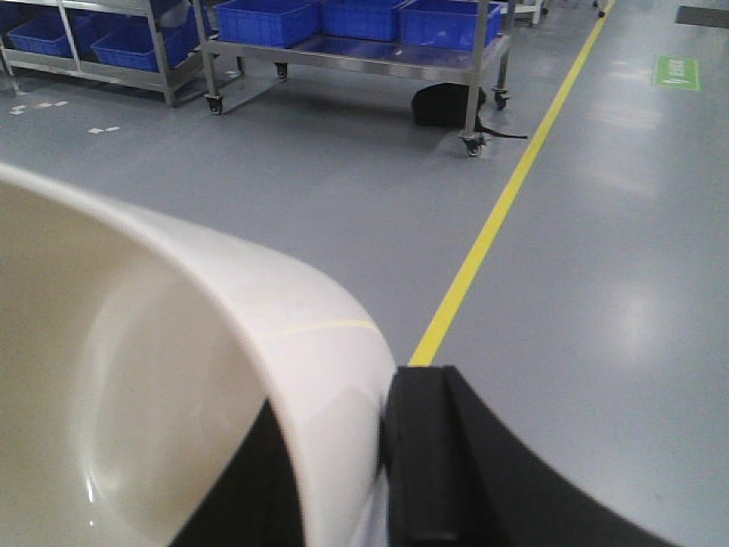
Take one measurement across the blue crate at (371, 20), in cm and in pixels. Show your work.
Real size ≈ 40.9 cm
Edges: (322, 20), (399, 20)
Apparent size = 399 - 322 = 77 px
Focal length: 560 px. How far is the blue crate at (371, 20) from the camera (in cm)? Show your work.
Depth = focal length · real size / apparent size = 560 · 40.9 / 77 = 297.5 cm
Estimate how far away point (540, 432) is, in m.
1.311
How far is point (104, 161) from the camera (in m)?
2.526
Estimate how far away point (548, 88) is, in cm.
326.7
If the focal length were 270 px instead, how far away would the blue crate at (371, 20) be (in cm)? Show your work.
Depth = focal length · real size / apparent size = 270 · 40.9 / 77 = 143.4 cm
